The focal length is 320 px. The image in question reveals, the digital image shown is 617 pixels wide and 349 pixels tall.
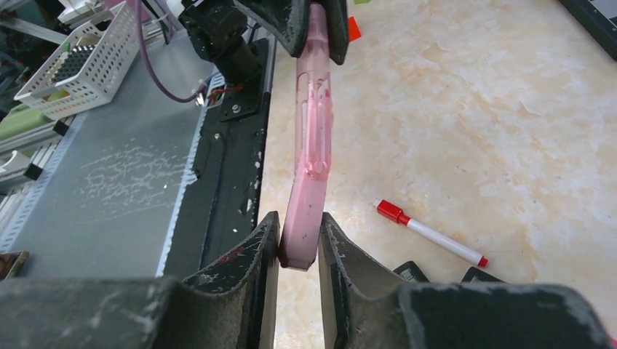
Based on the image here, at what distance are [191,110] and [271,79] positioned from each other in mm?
154

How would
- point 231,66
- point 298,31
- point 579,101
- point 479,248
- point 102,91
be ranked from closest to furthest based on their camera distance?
point 298,31 < point 479,248 < point 579,101 < point 231,66 < point 102,91

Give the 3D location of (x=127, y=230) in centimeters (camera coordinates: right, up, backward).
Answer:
(-25.7, -7.6, -44.3)

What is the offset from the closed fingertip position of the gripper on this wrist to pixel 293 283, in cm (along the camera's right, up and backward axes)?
(-1.1, -8.6, -16.6)

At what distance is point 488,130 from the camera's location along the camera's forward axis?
326mm

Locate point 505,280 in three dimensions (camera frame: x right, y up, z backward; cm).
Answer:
(15.7, -8.3, -24.9)

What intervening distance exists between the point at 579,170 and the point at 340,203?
8.60 inches

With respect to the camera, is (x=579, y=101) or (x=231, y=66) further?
(x=231, y=66)

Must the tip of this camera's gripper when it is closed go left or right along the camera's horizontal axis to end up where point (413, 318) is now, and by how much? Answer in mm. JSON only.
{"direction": "right", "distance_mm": 17}

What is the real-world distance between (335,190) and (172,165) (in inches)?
10.84

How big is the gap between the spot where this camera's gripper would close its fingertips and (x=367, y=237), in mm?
179

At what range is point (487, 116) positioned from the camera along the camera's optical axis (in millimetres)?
335

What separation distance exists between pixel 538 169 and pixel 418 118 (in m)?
0.132

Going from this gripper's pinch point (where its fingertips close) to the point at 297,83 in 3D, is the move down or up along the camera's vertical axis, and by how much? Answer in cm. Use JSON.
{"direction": "up", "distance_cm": 6.1}

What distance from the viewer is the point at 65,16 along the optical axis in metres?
1.149

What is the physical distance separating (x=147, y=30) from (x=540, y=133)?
0.930 m

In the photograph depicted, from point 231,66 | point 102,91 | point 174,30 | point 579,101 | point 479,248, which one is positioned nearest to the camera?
point 479,248

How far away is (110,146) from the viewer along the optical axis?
591mm

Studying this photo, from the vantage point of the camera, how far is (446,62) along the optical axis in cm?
39.9

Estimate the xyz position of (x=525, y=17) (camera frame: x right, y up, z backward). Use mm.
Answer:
(273, 201, -391)

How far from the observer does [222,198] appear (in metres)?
0.412

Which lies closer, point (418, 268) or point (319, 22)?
point (319, 22)

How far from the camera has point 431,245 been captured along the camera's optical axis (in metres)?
0.285

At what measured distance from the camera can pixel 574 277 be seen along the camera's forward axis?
0.234 metres

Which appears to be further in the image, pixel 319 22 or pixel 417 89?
pixel 417 89

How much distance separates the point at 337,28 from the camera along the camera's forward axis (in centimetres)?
14.0

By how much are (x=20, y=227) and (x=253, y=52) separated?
519mm
